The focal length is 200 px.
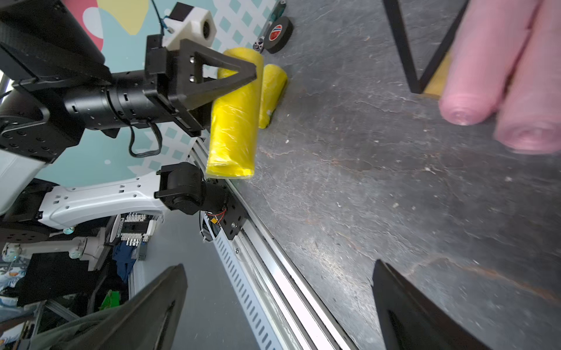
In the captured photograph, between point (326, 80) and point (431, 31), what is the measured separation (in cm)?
16.3

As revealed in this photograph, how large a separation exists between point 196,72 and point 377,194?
0.262 meters

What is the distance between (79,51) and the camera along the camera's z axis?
18.3 cm

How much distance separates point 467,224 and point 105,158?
0.801 metres

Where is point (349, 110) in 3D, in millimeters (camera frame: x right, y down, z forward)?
(124, -92, 332)

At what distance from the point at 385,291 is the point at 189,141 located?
0.713m

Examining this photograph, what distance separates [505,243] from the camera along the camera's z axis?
18.5cm

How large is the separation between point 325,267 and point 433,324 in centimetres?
24.4

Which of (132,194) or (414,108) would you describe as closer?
(414,108)

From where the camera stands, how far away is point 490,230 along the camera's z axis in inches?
7.61

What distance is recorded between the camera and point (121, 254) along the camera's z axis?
0.754 m

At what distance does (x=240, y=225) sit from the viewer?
0.422 m

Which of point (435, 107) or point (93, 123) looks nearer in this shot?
point (93, 123)

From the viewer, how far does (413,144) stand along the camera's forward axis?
25.7 cm

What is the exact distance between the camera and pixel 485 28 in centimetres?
18.9

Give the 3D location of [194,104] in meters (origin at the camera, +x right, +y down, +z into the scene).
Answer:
(-0.083, -0.062, 0.201)

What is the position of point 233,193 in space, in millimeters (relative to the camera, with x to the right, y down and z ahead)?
(-104, 54, 474)

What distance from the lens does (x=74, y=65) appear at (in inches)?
7.08

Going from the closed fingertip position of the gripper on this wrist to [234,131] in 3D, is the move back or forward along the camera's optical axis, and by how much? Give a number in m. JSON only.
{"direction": "forward", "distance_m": 0.104}

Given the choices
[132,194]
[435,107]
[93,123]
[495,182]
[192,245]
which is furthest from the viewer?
[192,245]

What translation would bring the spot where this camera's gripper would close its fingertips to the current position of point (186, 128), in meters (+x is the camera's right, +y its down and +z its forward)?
(-0.110, -0.097, 0.146)

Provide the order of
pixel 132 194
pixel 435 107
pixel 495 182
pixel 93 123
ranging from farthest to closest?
1. pixel 132 194
2. pixel 435 107
3. pixel 93 123
4. pixel 495 182

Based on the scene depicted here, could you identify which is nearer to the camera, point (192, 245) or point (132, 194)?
point (132, 194)

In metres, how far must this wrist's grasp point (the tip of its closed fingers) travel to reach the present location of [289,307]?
0.260

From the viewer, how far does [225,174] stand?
0.202 meters

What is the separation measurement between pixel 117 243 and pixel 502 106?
110.0cm

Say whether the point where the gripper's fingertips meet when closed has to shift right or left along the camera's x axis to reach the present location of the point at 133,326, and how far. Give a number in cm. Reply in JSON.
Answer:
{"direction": "left", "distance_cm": 4.6}
